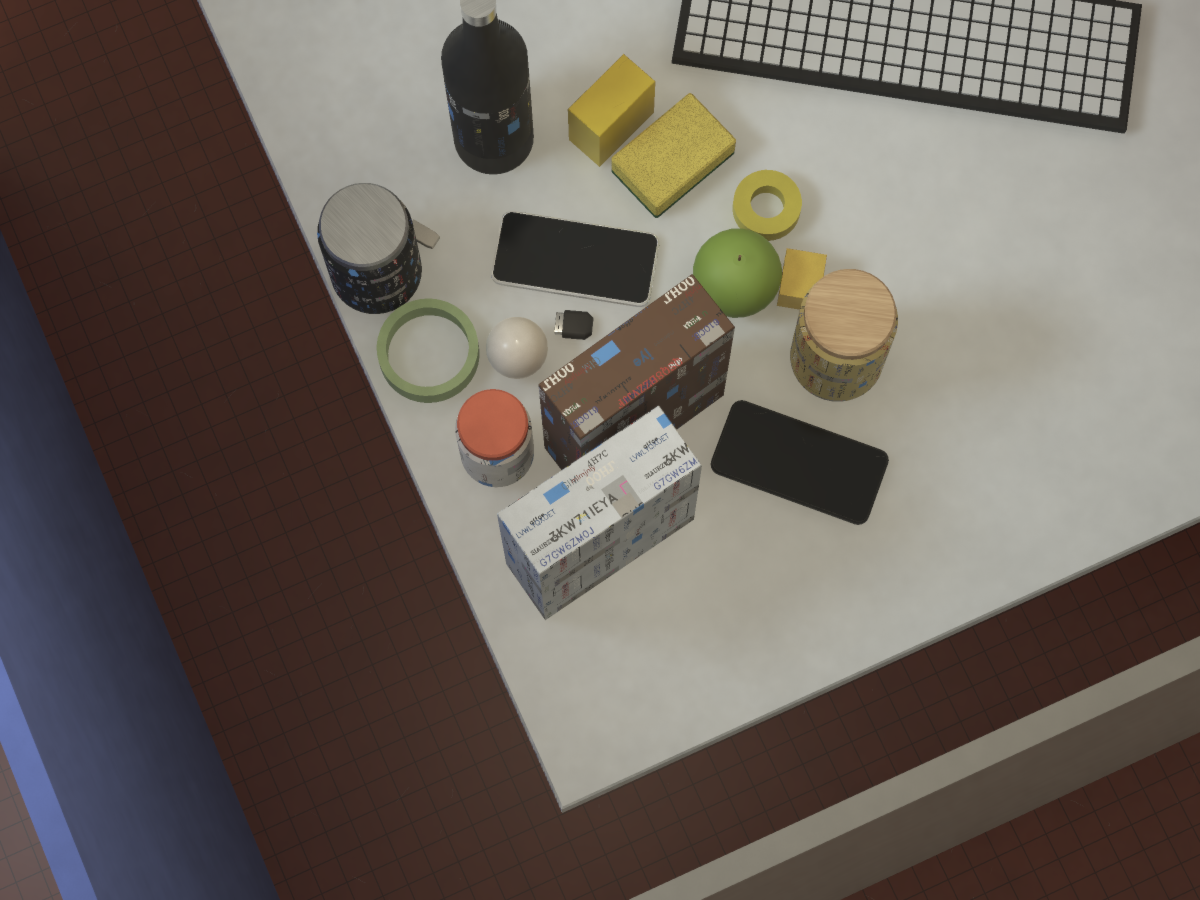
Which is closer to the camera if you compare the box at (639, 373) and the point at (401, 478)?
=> box at (639, 373)
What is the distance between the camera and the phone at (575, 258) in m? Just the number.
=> 2.33
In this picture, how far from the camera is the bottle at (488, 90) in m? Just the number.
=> 2.17
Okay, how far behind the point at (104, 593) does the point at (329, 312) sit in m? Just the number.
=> 0.59
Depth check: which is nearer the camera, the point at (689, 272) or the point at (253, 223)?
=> point at (689, 272)
